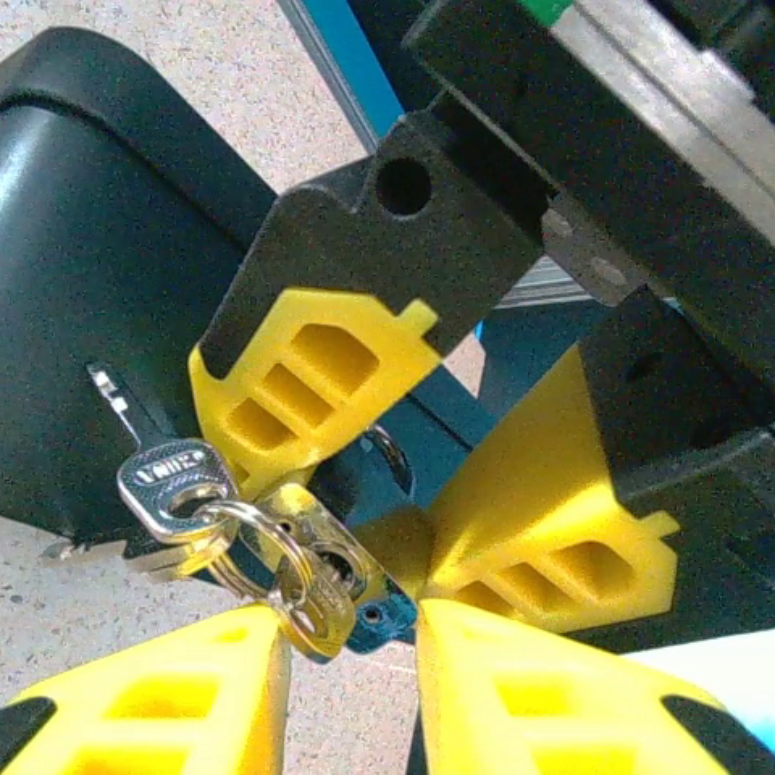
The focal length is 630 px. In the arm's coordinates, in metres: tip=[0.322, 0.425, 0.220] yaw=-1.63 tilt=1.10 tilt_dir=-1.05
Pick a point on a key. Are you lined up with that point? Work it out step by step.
Key: at (173, 475)
Spot straight below the gripper: (335, 625)
Error right in the image ≈ -0.013 m
Error up in the image ≈ 0.023 m
Image right, in the arm's axes = (cos(yaw), sin(yaw)) = (cos(-1.63), sin(-1.63)) = (-0.059, -0.998)
Image up, in the arm's axes = (-sin(yaw), cos(yaw)) = (0.998, -0.059)
Move = error right × image right + error up × image up = -0.013 × (-0.059, -0.998) + 0.023 × (0.998, -0.059) = (0.024, 0.012) m
Target = tip + move = (0.322, 0.425) + (0.024, 0.012) = (0.346, 0.437) m
Distance to move = √(0.024² + 0.012²) = 0.027 m
Lined up (within 0.02 m)? 0.027 ≥ 0.02, so no
